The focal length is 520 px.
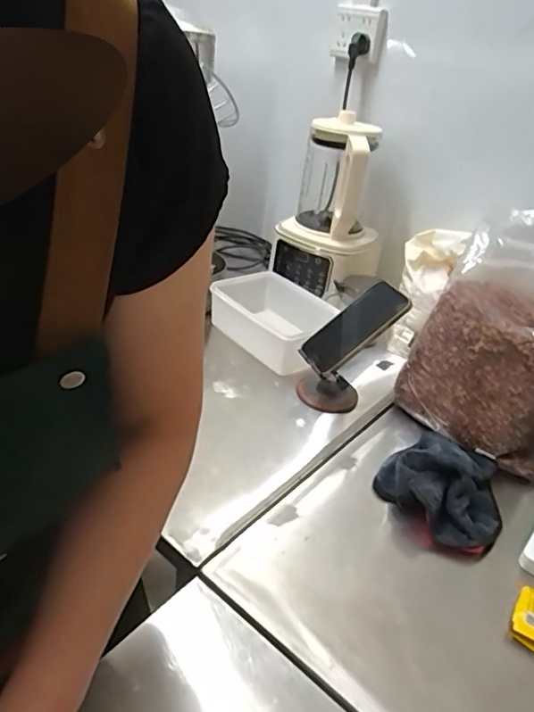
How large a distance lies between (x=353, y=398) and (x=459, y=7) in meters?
0.666

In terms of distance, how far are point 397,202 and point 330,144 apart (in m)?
0.201

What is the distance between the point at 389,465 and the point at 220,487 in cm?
21.5

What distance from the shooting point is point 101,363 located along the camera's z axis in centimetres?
26.0

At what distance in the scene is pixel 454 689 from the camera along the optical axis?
1.474 ft

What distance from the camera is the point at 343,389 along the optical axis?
787 mm

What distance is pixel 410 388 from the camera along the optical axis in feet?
2.449

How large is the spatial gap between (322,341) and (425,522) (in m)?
0.285

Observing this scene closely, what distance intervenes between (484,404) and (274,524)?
1.024 ft

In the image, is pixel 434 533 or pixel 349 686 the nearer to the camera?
pixel 349 686

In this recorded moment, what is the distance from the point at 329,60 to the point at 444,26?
0.223 metres

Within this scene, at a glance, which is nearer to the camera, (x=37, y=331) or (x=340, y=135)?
(x=37, y=331)

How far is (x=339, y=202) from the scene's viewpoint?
0.915 metres

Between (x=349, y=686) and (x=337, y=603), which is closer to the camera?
(x=349, y=686)

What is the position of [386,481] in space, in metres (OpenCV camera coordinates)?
(0.147, 0.154, 0.641)

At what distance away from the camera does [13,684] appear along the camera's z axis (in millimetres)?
309

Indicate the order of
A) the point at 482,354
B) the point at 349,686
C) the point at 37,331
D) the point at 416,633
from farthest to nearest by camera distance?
the point at 482,354 > the point at 416,633 > the point at 349,686 > the point at 37,331

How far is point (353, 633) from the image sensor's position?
18.59 inches

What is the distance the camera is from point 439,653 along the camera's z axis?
18.75 inches

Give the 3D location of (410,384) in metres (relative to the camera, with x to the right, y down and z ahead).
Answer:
(0.206, 0.042, 0.747)

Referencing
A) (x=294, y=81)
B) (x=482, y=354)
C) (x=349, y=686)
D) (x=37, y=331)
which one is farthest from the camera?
(x=294, y=81)

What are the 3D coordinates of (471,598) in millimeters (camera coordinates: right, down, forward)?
(213, 252, 541)

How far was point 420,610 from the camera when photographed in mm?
512
